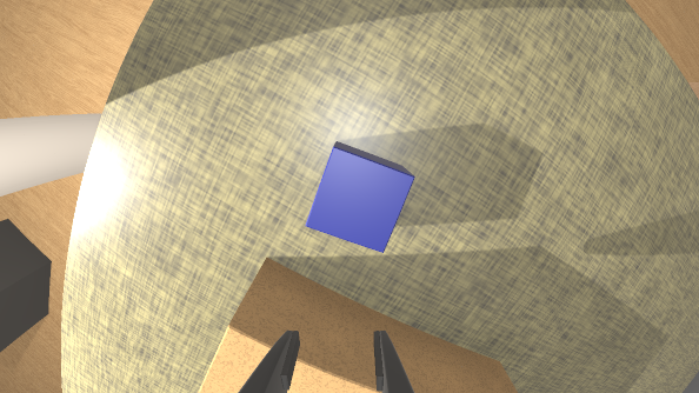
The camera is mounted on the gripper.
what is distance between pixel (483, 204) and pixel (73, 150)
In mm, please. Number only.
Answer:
475
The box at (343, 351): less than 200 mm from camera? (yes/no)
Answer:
Yes.
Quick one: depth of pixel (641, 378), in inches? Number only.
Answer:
9.5
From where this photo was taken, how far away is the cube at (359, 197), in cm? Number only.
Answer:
15.1
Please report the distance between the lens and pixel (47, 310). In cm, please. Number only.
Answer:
115.5
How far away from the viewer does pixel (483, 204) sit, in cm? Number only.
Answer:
19.3
